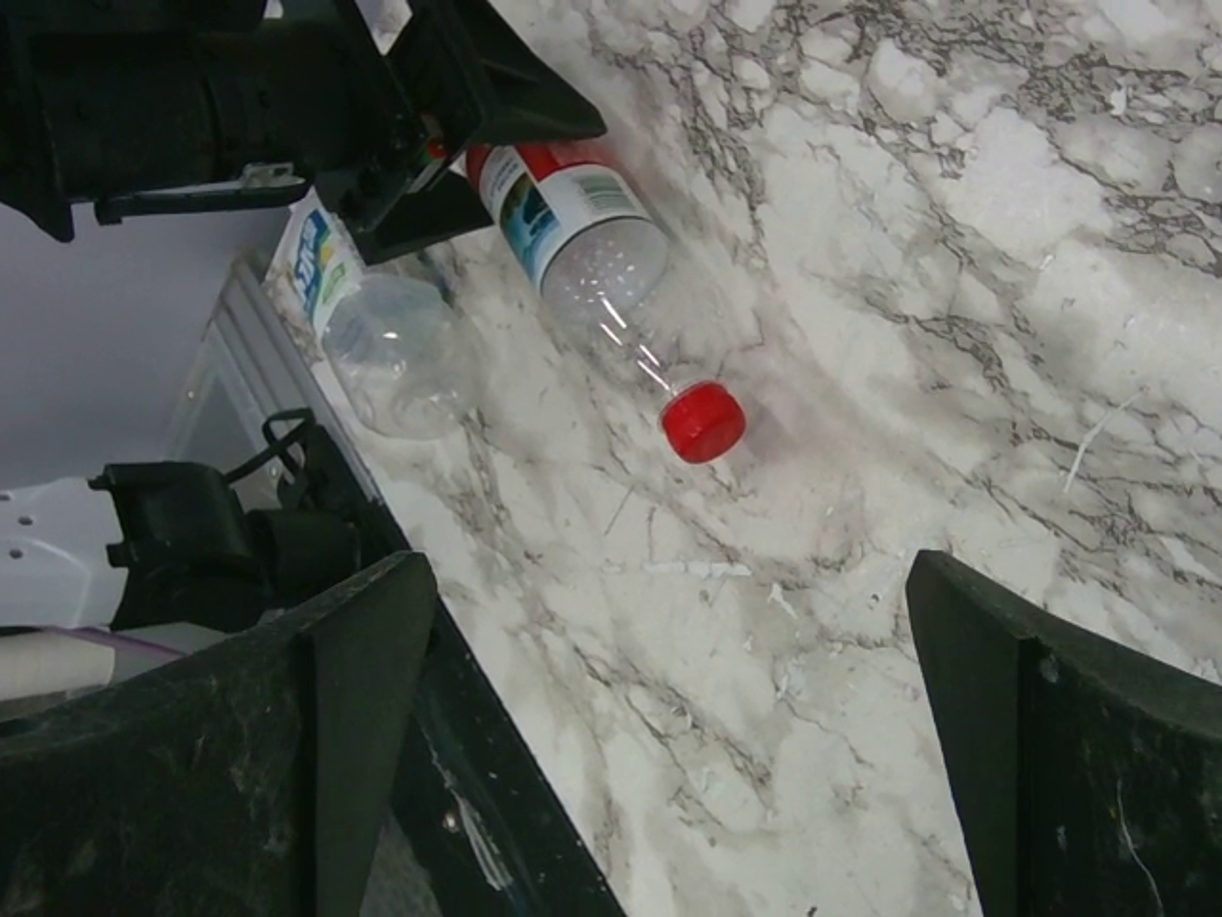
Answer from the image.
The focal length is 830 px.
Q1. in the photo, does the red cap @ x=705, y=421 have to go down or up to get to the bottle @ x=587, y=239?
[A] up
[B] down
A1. A

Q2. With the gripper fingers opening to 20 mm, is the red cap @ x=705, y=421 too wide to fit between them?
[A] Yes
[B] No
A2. A

